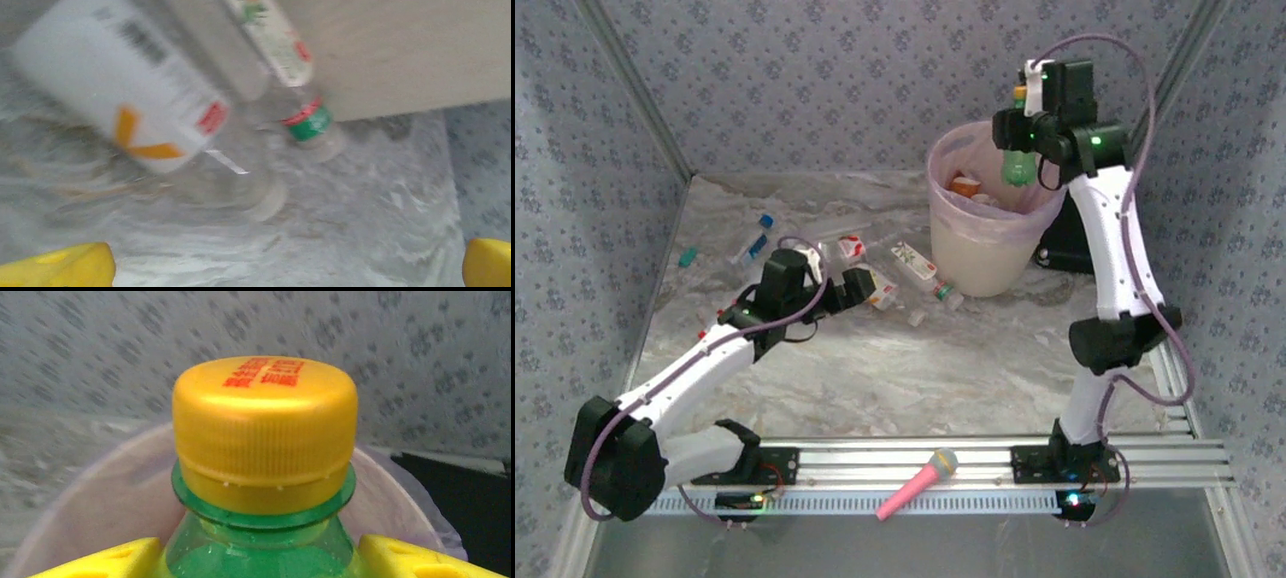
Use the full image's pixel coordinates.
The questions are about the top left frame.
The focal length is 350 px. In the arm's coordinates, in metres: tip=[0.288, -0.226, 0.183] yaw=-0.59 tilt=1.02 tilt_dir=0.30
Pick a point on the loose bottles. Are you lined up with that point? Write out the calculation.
Loose bottles: at (126, 98)
Spot straight below the gripper: (85, 242)
Gap right in the picture ≈ -0.008 m (as if seen from straight overhead; perspective puts the point's pixel right of the landing spot)
Gap up in the picture ≈ 0.074 m
Picture right, in the arm's axes = (cos(yaw), sin(yaw)) = (cos(-0.59), sin(-0.59)) = (0.831, -0.556)
Picture up, in the arm's axes = (-sin(yaw), cos(yaw)) = (0.556, 0.831)
Move = gap right × picture right + gap up × picture up = -0.008 × (0.831, -0.556) + 0.074 × (0.556, 0.831) = (0.034, 0.066) m
New position = tip + move = (0.288, -0.226) + (0.034, 0.066) = (0.322, -0.160) m
Distance to move = √(0.034² + 0.066²) = 0.074 m
Lined up (within 0.02 m)? 0.074 ≥ 0.02, so no
